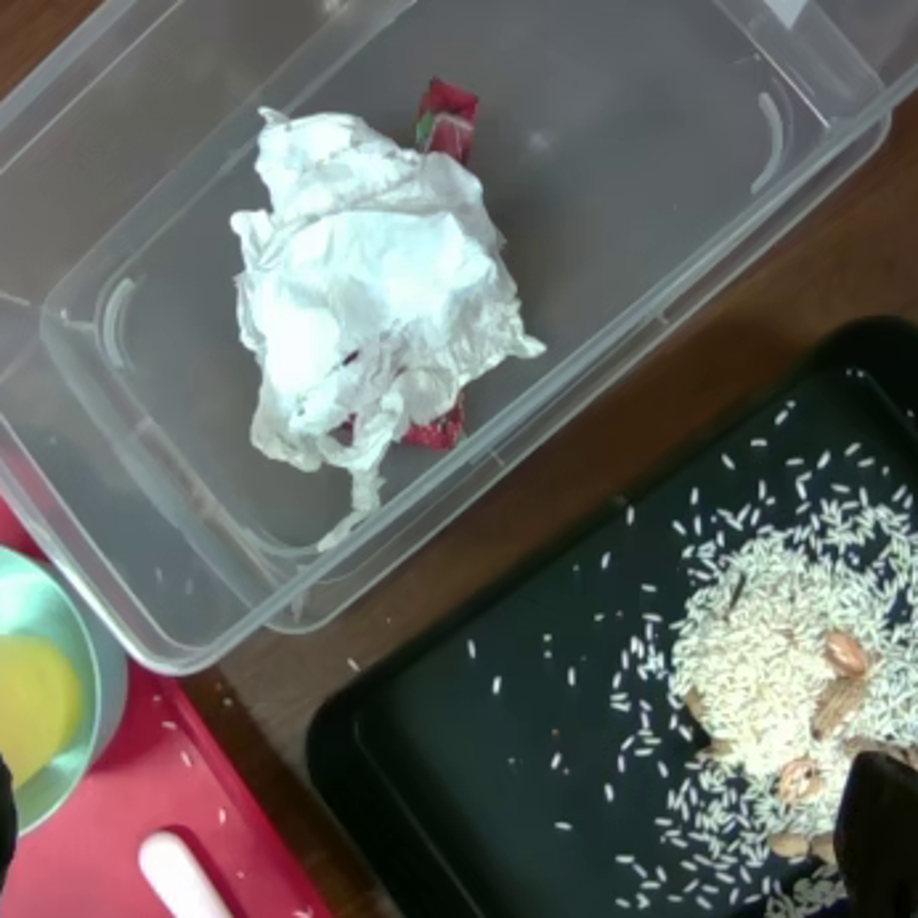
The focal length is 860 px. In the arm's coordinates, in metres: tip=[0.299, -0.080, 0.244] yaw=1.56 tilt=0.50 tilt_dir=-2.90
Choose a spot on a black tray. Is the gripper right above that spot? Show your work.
Black tray: pixel (505, 884)
Going straight down, the gripper lands at: (512, 595)
Error right in the image ≈ -0.003 m
Error up in the image ≈ -0.116 m
Image right, in the arm's axes = (cos(yaw), sin(yaw)) = (cos(1.56), sin(1.56)) = (0.011, 1.000)
Image up, in the arm's axes = (-sin(yaw), cos(yaw)) = (-1.000, 0.011)
Move = error right × image right + error up × image up = -0.003 × (0.011, 1.000) + (-0.116) × (-1.000, 0.011) = (0.116, -0.004) m
Target = tip + move = (0.299, -0.080) + (0.116, -0.004) = (0.415, -0.084) m
Length of the move = √(0.116² + (-0.004)²) = 0.116 m
Lined up (within 0.02 m)? 0.116 ≥ 0.02, so no
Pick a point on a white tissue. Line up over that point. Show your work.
White tissue: pixel (375, 282)
Going straight down, the gripper lands at: (512, 595)
Error right in the image ≈ -0.048 m
Error up in the image ≈ 0.115 m
Image right, in the arm's axes = (cos(yaw), sin(yaw)) = (cos(1.56), sin(1.56)) = (0.011, 1.000)
Image up, in the arm's axes = (-sin(yaw), cos(yaw)) = (-1.000, 0.011)
Move = error right × image right + error up × image up = -0.048 × (0.011, 1.000) + 0.115 × (-1.000, 0.011) = (-0.116, -0.047) m
Target = tip + move = (0.299, -0.080) + (-0.116, -0.047) = (0.183, -0.127) m
Length of the move = √((-0.116)² + (-0.047)²) = 0.125 m
Lined up to begin with (within 0.02 m)? 0.125 ≥ 0.02, so no
